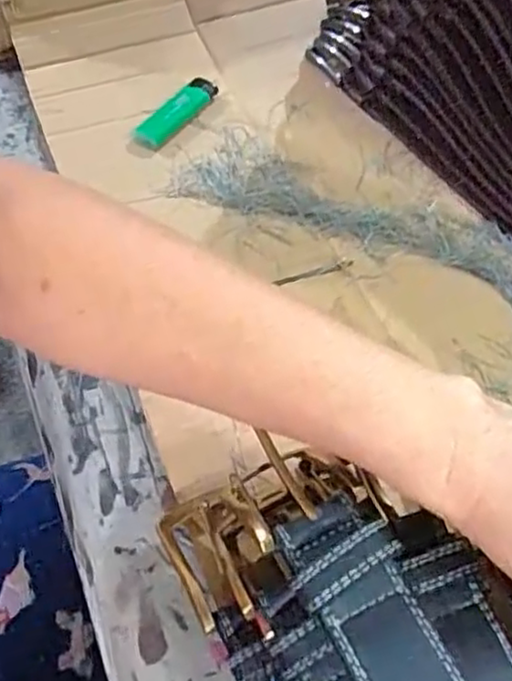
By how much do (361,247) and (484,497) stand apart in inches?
8.91

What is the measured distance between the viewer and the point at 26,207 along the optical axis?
254 mm

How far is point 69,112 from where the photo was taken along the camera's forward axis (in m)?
0.495

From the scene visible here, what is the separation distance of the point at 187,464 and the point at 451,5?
1.067 feet

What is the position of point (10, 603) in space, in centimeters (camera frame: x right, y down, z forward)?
(-14.0, 14.7, 39.5)

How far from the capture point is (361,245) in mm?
440

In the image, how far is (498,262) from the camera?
17.00 inches

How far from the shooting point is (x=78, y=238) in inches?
9.97

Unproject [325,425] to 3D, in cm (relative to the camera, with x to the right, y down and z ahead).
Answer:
(2.4, 2.9, 25.2)

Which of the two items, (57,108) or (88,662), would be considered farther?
(57,108)

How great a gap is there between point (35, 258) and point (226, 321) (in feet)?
0.252

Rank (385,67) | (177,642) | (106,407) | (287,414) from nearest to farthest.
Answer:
(287,414)
(177,642)
(106,407)
(385,67)

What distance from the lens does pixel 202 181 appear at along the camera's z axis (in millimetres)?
458

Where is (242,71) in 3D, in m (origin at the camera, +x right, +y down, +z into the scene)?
(-0.011, -0.221, 0.535)

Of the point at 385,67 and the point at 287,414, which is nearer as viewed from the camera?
the point at 287,414

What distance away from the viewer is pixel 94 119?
1.616 feet

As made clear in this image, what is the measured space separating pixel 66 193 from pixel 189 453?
15.2cm

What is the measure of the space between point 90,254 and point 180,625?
16.6 cm

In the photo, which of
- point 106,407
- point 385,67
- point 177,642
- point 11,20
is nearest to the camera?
point 177,642

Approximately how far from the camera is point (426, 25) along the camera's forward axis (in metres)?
0.437

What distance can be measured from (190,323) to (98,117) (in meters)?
0.309

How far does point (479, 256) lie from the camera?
0.433m

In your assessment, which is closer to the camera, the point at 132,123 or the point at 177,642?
the point at 177,642
